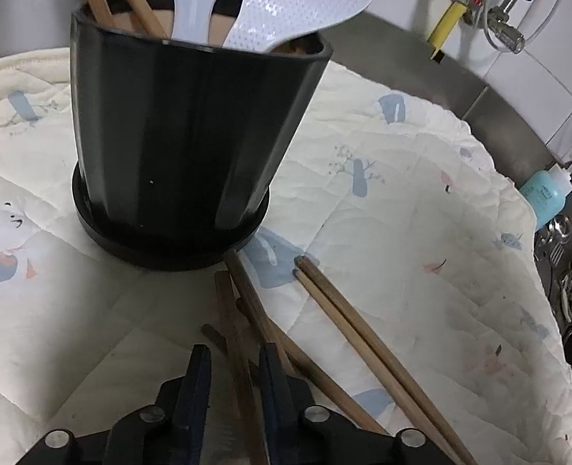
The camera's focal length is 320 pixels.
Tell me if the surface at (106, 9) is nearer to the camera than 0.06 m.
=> no
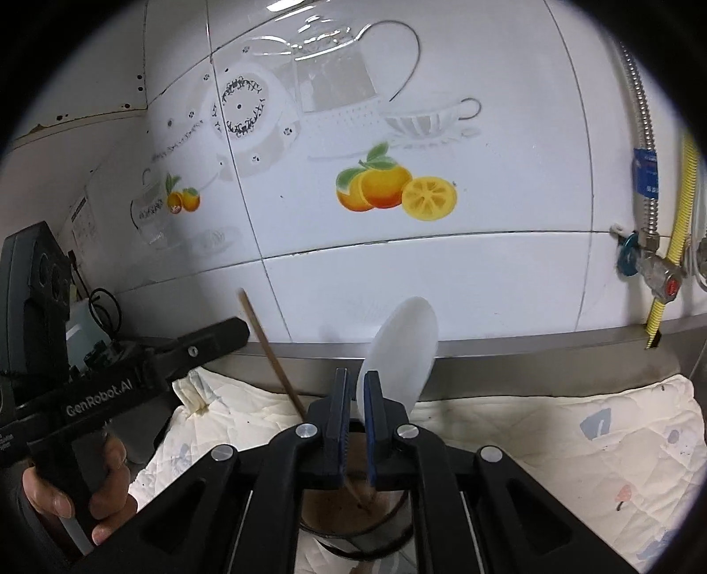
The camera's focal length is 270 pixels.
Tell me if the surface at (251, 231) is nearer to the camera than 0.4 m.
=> yes
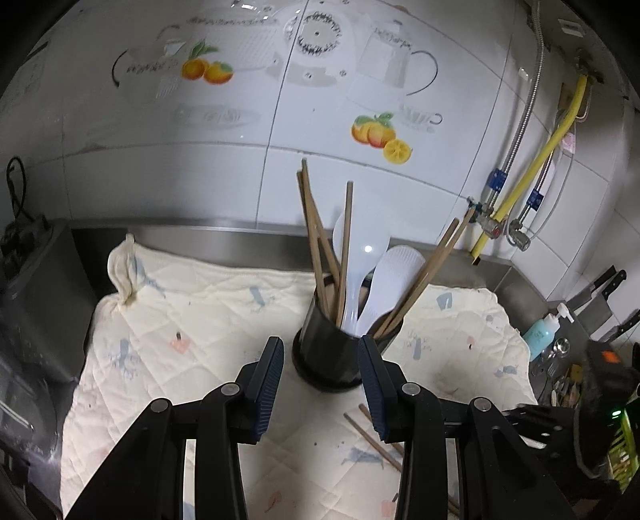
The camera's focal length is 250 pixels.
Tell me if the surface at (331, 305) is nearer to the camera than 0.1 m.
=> no
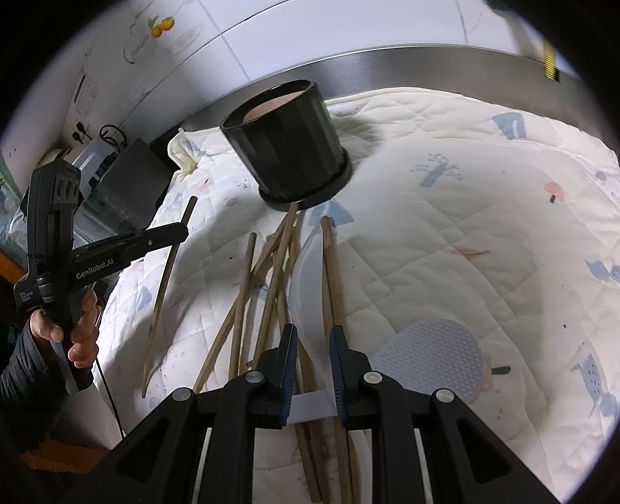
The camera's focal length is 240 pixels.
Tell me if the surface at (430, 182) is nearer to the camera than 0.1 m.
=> no
